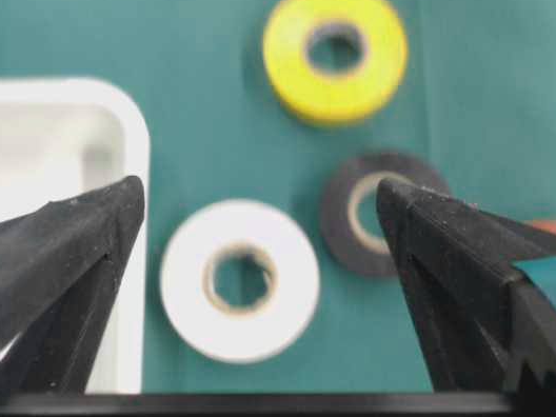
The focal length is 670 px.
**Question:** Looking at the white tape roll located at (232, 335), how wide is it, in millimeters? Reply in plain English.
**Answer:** The true width of the white tape roll located at (232, 335) is 78 millimeters.

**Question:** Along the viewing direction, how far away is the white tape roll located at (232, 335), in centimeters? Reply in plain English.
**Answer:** In camera coordinates, the white tape roll located at (232, 335) has a depth of 32.7 centimeters.

